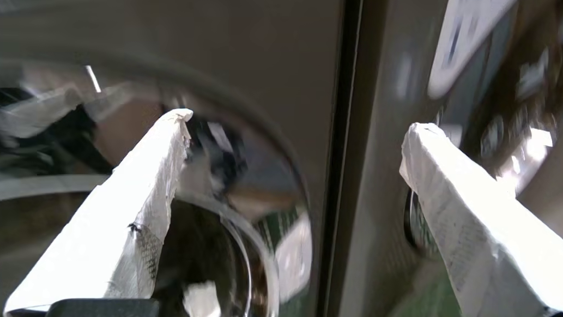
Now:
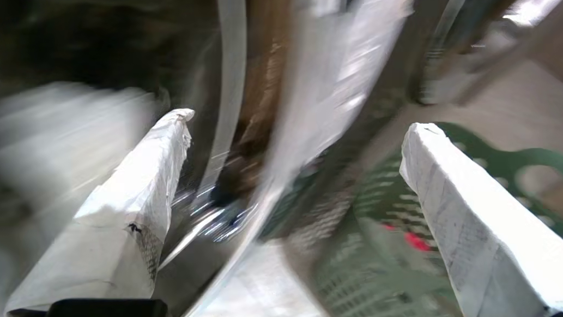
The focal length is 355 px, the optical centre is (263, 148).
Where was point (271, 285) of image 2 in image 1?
out of view
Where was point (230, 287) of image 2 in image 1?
out of view
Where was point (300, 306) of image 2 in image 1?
out of view
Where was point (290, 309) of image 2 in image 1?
out of view
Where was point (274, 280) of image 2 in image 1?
out of view
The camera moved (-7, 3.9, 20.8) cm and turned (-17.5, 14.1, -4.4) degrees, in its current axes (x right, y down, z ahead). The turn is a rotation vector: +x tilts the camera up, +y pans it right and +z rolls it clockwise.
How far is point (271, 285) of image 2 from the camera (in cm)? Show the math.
Same point in image 1: out of view, so can't triangulate
Depth: about 66.3 cm
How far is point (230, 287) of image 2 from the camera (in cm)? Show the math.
Same point in image 1: out of view, so can't triangulate
Depth: about 64.8 cm
